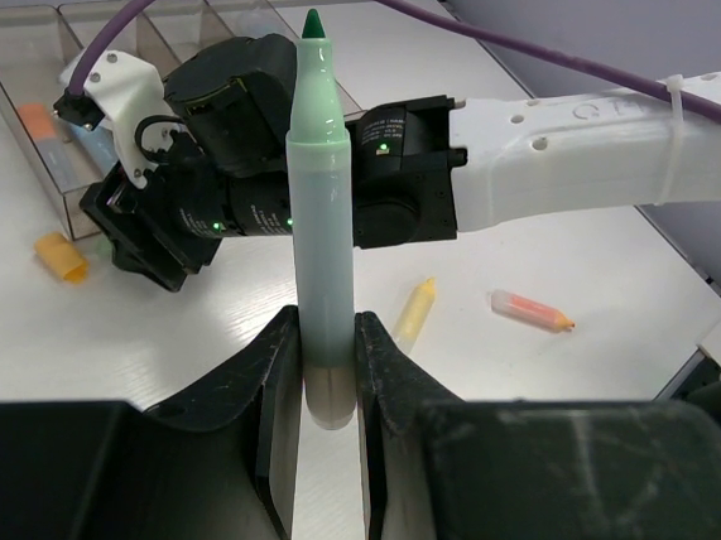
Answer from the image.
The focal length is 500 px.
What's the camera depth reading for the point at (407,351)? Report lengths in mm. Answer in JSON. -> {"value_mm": 464}
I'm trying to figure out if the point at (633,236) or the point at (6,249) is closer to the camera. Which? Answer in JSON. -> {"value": "point at (6,249)"}
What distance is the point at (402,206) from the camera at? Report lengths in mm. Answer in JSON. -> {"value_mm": 264}
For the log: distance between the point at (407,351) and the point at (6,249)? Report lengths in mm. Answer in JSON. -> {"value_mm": 347}
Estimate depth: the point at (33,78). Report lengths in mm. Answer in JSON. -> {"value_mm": 472}
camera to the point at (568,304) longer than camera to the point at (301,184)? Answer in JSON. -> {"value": true}
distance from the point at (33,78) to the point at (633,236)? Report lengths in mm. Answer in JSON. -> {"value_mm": 759}
